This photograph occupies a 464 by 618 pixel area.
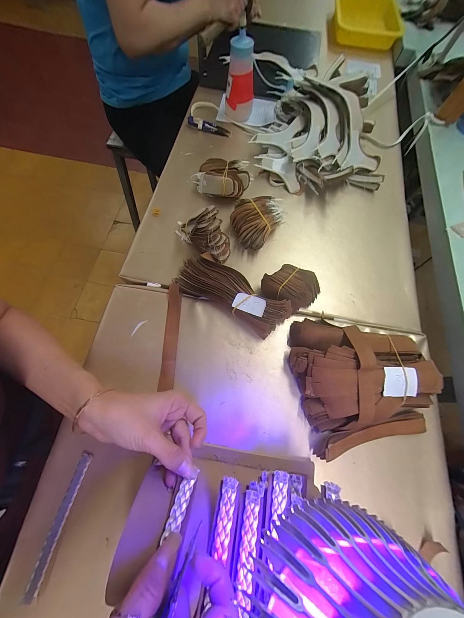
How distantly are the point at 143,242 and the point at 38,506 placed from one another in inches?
15.49

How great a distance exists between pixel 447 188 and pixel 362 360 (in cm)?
62.3

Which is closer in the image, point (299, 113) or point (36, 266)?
point (299, 113)

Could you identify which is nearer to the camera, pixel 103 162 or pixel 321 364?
pixel 321 364

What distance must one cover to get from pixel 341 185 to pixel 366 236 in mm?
124

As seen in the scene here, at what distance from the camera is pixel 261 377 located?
33.9 centimetres

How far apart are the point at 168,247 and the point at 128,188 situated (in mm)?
957

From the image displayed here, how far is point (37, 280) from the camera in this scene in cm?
110.4

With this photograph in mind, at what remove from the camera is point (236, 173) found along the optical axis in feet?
1.363

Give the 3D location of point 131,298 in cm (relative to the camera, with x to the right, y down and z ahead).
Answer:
(-16.6, -1.7, 37.2)

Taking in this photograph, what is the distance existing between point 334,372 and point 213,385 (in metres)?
0.168

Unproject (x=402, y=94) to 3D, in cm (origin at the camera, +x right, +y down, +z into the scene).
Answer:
(48.0, -60.5, 63.6)

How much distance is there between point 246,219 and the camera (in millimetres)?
395

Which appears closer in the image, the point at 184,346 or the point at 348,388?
the point at 348,388

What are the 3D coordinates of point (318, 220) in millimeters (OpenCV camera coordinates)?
(171, -177, 448)

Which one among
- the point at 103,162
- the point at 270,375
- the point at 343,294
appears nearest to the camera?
the point at 270,375

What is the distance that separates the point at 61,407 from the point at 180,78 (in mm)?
792

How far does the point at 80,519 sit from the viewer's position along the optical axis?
271 mm

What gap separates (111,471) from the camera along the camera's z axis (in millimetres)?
293

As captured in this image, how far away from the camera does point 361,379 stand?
11.18 inches

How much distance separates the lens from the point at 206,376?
13.20 inches

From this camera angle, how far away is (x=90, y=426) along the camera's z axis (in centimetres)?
22.3

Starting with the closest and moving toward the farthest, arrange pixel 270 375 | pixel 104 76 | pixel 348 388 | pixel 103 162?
pixel 348 388, pixel 270 375, pixel 104 76, pixel 103 162
